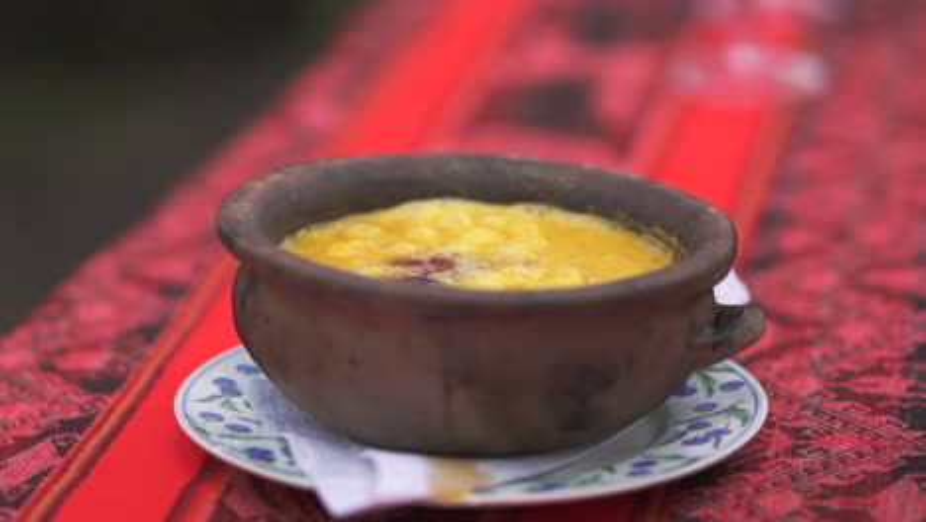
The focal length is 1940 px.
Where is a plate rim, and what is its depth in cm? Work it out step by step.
Pixel: (483, 499)
Edges: (181, 428), (750, 439)
Size in pixels = sqrt((750 - 181)**2 + (439 - 428)**2) = 569 px
Physical size ~ 17.9 cm
Depth = focal length * physical size / size in pixels = 1940 * 17.9 / 569 = 61.0 cm
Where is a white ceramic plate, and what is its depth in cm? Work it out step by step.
Pixel: (608, 471)
Edges: (181, 424), (750, 435)
Size in pixels = sqrt((750 - 181)**2 + (435 - 424)**2) = 569 px
Physical size ~ 19.6 cm
Depth = focal length * physical size / size in pixels = 1940 * 19.6 / 569 = 66.8 cm
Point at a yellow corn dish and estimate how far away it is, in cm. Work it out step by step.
Pixel: (481, 246)
Edges: (283, 242), (671, 254)
Size in pixels = sqrt((671 - 283)**2 + (254 - 242)**2) = 388 px
Physical size ~ 14.2 cm
Depth = focal length * physical size / size in pixels = 1940 * 14.2 / 388 = 71.0 cm
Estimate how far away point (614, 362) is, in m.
0.63
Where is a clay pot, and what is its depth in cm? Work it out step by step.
Pixel: (475, 333)
Edges: (234, 297), (760, 329)
Size in pixels = sqrt((760 - 234)**2 + (329 - 297)**2) = 527 px
Physical size ~ 17.1 cm
Depth = focal length * physical size / size in pixels = 1940 * 17.1 / 527 = 62.9 cm
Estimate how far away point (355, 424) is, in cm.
64.0
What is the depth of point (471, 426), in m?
0.63
